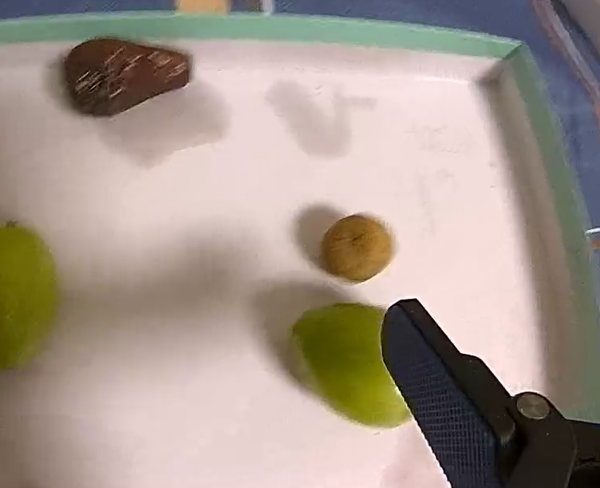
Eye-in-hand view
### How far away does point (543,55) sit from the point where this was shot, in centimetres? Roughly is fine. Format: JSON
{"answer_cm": 26}

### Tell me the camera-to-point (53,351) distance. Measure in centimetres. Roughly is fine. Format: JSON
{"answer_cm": 16}

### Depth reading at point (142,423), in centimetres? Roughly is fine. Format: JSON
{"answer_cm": 16}

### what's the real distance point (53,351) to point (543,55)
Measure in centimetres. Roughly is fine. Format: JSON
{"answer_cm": 30}

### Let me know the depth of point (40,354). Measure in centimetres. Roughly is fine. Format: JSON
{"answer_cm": 16}

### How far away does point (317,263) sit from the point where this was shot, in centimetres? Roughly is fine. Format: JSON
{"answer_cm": 19}

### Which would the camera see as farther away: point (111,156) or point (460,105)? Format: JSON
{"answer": "point (460,105)"}

